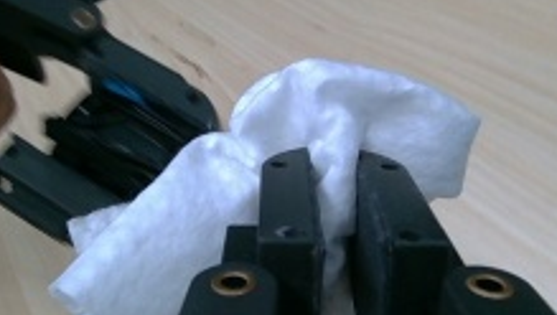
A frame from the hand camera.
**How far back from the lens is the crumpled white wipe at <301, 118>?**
~0.093 meters

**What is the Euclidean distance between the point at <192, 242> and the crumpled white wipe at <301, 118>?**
~0.027 meters

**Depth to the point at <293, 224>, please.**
~0.074 meters

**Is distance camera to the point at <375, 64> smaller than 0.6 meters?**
Yep

